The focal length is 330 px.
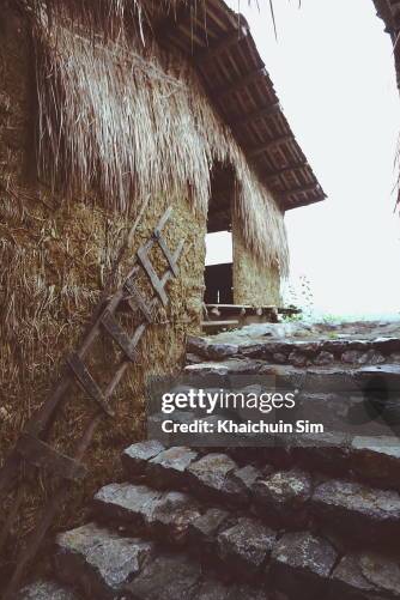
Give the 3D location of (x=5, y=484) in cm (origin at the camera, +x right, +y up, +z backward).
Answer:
(-108, -102, -190)

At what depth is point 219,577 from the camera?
1.72m

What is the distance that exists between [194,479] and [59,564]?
0.91 m

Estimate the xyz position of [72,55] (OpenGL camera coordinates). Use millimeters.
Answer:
(-943, 1812, -2418)

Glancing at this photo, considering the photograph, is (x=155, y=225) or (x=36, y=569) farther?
(x=155, y=225)

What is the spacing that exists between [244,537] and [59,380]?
137 cm

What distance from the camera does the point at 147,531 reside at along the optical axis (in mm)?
2006

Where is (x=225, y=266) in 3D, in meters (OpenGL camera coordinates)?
(0.54, 0.71, -6.87)

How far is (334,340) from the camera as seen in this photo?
2.86 m

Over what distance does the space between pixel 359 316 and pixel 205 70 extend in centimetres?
393

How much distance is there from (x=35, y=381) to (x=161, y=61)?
11.1 ft

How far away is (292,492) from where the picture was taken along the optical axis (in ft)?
5.75

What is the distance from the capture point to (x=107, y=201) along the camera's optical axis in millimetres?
2696

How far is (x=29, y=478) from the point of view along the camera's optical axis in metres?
2.14

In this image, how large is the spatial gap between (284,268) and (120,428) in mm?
4147

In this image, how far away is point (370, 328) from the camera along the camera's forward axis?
370 centimetres

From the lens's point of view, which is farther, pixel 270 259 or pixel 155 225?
pixel 270 259

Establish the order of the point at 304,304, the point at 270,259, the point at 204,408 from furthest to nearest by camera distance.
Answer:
1. the point at 304,304
2. the point at 270,259
3. the point at 204,408

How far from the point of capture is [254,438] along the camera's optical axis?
2.16 meters

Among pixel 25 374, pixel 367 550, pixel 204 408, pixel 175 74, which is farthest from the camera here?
pixel 175 74

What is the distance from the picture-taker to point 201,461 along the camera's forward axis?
223cm

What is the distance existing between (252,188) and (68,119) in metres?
3.28

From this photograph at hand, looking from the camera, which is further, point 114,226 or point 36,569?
point 114,226
